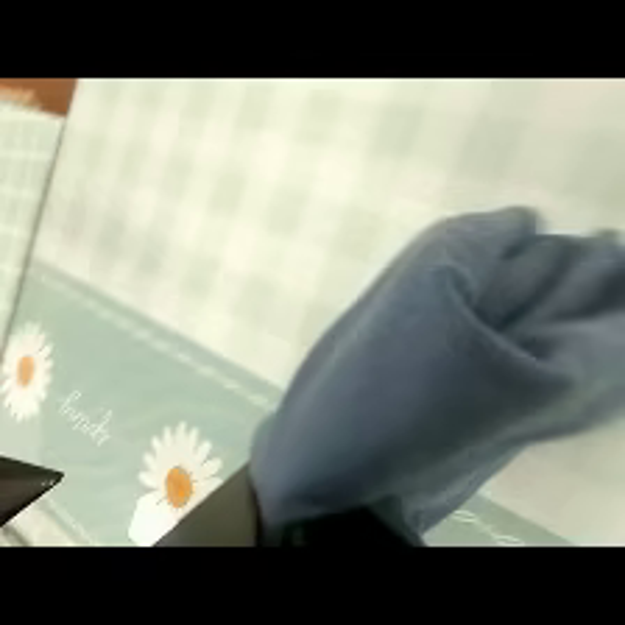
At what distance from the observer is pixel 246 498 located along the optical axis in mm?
158

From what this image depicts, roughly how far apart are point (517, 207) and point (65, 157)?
562mm

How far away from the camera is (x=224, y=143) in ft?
1.964

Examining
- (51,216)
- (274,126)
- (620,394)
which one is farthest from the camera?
(51,216)

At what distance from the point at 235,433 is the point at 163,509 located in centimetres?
12.7

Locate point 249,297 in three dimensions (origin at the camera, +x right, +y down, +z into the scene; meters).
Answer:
(-0.019, -0.045, 0.573)

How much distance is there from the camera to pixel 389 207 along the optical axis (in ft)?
1.578

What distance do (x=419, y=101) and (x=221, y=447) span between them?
334mm

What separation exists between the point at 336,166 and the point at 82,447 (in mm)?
430

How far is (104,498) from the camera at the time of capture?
69.8 centimetres

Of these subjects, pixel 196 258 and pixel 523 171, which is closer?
pixel 523 171

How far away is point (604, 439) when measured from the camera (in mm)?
385

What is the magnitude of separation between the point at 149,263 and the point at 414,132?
0.313 metres

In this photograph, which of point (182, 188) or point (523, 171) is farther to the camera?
point (182, 188)

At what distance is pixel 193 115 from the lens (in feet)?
2.056

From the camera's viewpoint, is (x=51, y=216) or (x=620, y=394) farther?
(x=51, y=216)

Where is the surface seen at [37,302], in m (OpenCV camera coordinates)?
(-0.294, -0.056, 0.806)

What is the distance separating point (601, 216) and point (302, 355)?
241 millimetres

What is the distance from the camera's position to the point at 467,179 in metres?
0.441

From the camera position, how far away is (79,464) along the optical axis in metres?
0.730

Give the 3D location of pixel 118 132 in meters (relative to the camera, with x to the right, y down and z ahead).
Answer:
(-0.169, -0.237, 0.706)

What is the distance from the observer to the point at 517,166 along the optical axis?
0.419m

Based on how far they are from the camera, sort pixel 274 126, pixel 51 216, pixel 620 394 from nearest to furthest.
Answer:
pixel 620 394, pixel 274 126, pixel 51 216
